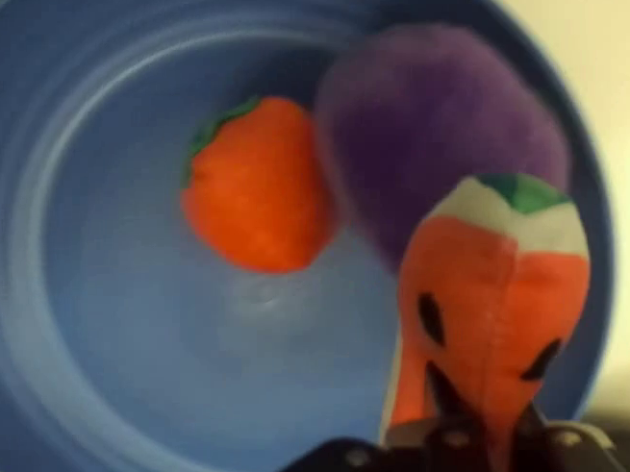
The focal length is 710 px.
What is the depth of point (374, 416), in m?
0.297
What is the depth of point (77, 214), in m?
0.271
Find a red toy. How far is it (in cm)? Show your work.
Pixel: (265, 194)
Endpoints: (235, 116), (276, 272)
Size in the image = √((276 − 235)² + (272 − 116)²) = 161 px
True size ≈ 5.0 cm
Depth = focal length × true size / size in the image = 710 × 5.0 / 161 = 22.0 cm
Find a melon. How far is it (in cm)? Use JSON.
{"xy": [495, 291], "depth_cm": 13.1}
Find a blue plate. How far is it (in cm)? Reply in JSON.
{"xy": [131, 358], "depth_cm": 29.5}
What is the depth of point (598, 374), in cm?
25.8
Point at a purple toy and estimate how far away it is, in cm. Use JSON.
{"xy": [436, 127], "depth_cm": 17.9}
